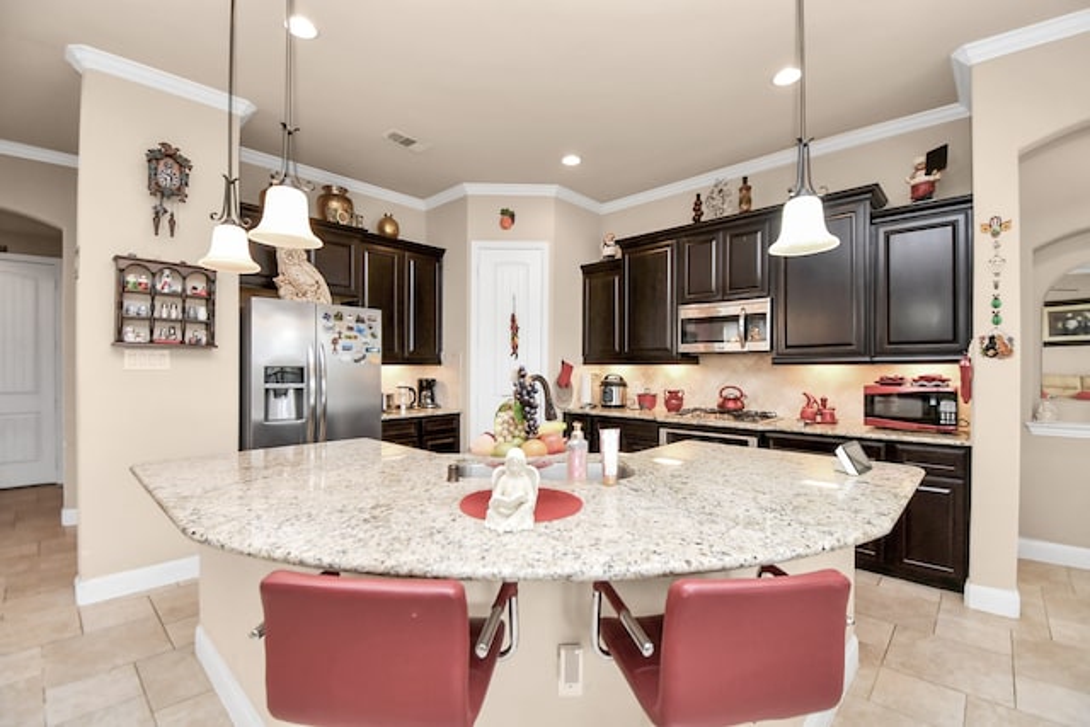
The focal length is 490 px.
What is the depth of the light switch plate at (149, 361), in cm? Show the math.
Edges: (123, 360), (170, 360)
Physical size: about 27.8 cm
Size in the image = 170 - 123 = 47 px
Distance = focal length * physical size / size in the image = 490 * 27.8 / 47 = 289.8 cm
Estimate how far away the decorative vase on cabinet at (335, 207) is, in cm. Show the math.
Edges: (335, 185), (335, 223)
Physical size: about 31.5 cm
Size in the image = 223 - 185 = 38 px
Distance = focal length * physical size / size in the image = 490 * 31.5 / 38 = 406.2 cm
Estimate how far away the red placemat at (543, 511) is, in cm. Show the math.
Edges: (459, 508), (583, 504)
Physical size: about 36.4 cm
Size in the image = sqrt((583 - 459)^2 + (508 - 504)^2) = 124 px
Distance = focal length * physical size / size in the image = 490 * 36.4 / 124 = 143.8 cm
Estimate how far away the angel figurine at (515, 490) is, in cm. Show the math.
Edges: (518, 447), (507, 532)
Physical size: about 21.7 cm
Size in the image = sqrt((518 - 507)^2 + (532 - 447)^2) = 86 px
Distance = focal length * physical size / size in the image = 490 * 21.7 / 86 = 123.6 cm
